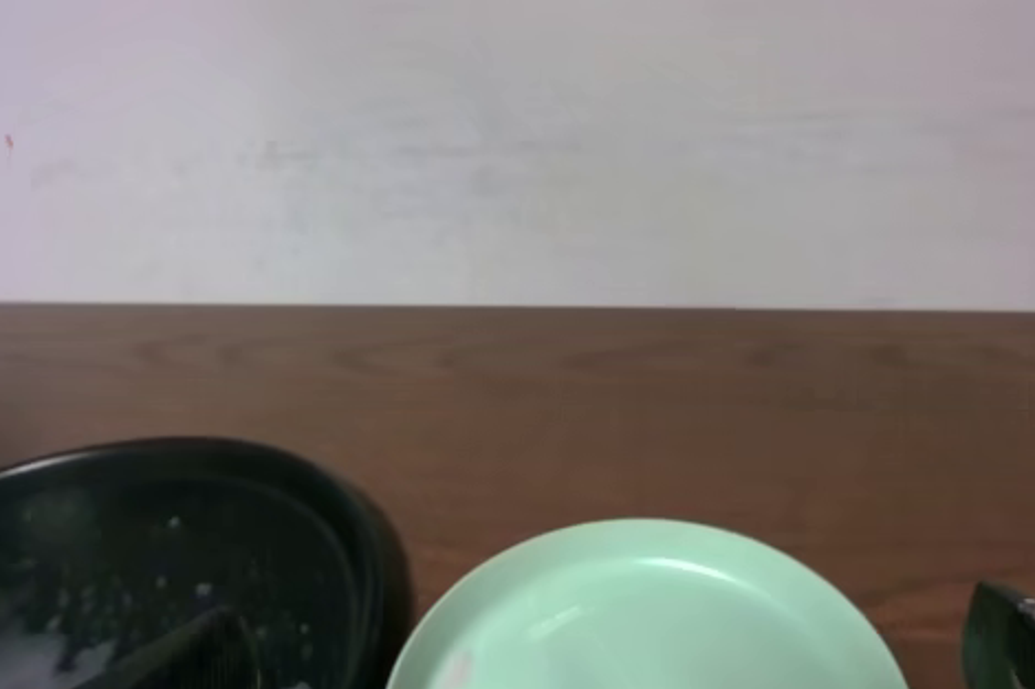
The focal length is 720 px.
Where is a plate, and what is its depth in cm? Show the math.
Pixel: (641, 659)
Opposite edges: (401, 655), (890, 655)
Apparent size = 890 - 401 = 489 px
Physical size ~ 18.8 cm
Depth = focal length * physical size / apparent size = 720 * 18.8 / 489 = 27.7 cm
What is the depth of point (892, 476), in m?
0.41
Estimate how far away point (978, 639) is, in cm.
9.2
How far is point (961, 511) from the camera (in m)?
0.38
